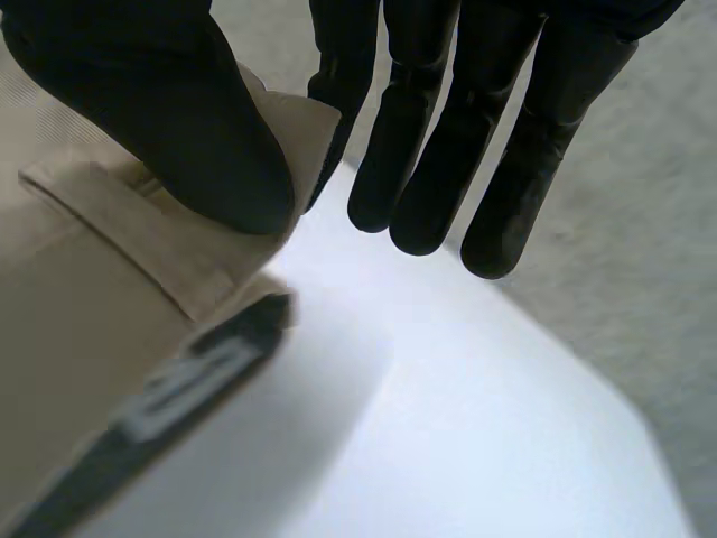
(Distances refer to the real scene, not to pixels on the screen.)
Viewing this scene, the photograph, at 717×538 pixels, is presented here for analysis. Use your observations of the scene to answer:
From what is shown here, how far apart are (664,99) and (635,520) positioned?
1.447 ft

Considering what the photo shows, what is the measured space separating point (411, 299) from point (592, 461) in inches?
8.47

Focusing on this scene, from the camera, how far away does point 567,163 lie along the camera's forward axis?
55.1cm

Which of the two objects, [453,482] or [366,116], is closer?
[453,482]

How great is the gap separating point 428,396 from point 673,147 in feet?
1.450

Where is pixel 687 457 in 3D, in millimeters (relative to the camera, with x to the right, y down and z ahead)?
(449, 260, 590)

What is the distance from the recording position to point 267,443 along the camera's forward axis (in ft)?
0.659

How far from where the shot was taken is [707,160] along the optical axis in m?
0.501

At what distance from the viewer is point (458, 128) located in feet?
0.413

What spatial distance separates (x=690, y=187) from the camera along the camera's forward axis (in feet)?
1.683

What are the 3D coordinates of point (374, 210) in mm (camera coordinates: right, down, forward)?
(6, -17, 136)

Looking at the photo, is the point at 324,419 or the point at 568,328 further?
the point at 568,328

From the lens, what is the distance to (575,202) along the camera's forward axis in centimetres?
56.0

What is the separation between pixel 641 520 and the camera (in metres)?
0.370

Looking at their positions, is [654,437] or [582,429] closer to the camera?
[582,429]

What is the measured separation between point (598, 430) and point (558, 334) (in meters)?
0.176

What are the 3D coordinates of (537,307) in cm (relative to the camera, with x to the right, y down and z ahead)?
(25.2, 5.9, 60.9)

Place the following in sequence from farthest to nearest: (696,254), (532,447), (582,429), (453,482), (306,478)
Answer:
(696,254), (582,429), (532,447), (453,482), (306,478)

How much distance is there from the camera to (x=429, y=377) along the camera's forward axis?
0.326 meters

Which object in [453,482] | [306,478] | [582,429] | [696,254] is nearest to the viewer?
[306,478]

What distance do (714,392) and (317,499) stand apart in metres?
0.606

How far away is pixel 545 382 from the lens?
1.504 ft

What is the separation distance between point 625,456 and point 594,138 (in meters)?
0.361
